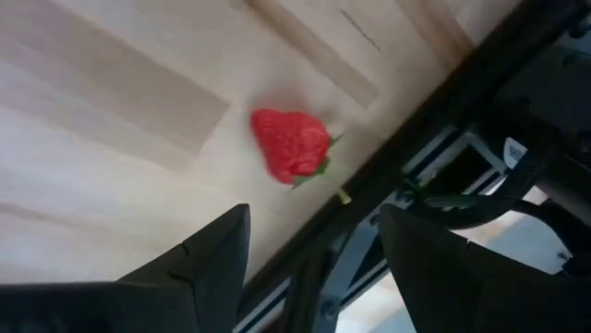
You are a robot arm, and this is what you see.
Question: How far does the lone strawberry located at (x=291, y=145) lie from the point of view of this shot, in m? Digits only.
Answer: 0.122

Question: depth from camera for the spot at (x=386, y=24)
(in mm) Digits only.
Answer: 126

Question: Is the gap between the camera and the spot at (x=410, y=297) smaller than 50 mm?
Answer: No

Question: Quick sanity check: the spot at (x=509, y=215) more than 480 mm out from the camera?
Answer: No

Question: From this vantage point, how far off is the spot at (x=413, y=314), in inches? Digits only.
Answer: 3.3

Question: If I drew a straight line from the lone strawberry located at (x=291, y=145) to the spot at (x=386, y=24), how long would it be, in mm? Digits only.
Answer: 66

